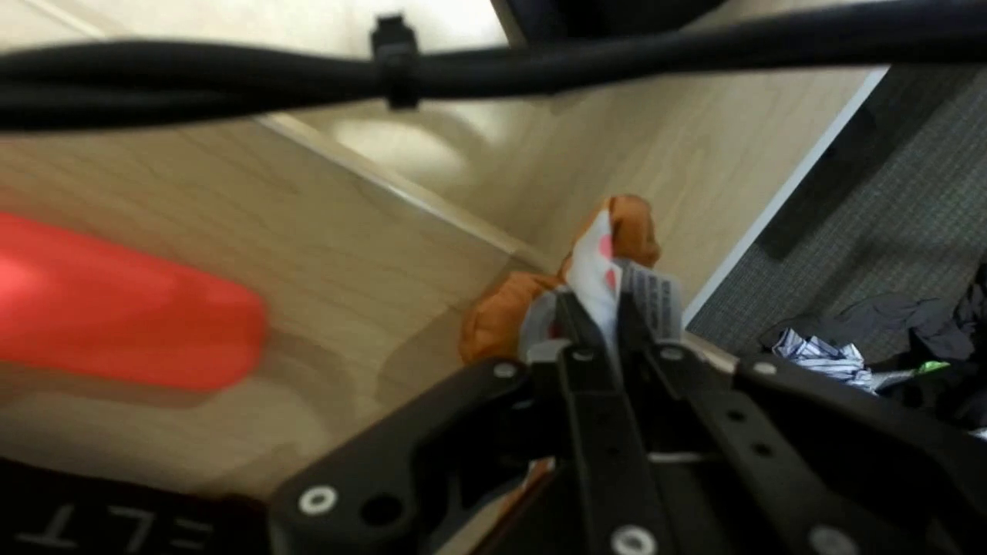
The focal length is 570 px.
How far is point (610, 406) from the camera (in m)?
0.10
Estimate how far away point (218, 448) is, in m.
0.20
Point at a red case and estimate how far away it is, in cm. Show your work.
Location: (131, 305)
Edges: (111, 378), (137, 252)
Size in pixels = √((137 − 111)² + (378 − 252)²) = 129 px
Real size ≈ 3.8 cm
Depth = focal length × real size / size in pixels = 570 × 3.8 / 129 = 16.8 cm
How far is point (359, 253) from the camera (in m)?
0.18
